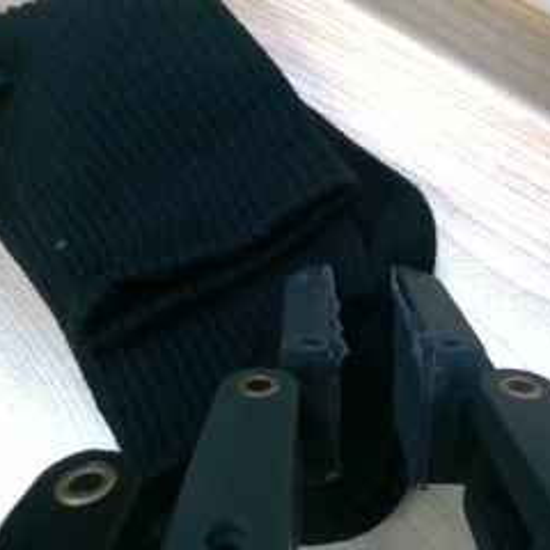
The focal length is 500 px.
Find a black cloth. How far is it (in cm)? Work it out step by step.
Location: (163, 184)
Edge pixels: (82, 368), (319, 119)
Size in pixels = √((319 - 82)² + (368 - 119)²) = 344 px
Actual size ≈ 7.6 cm
Depth = focal length · actual size / size in pixels = 500 · 7.6 / 344 = 11.0 cm
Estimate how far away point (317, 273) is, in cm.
9.1
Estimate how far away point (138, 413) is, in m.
0.10
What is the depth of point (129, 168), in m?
0.12
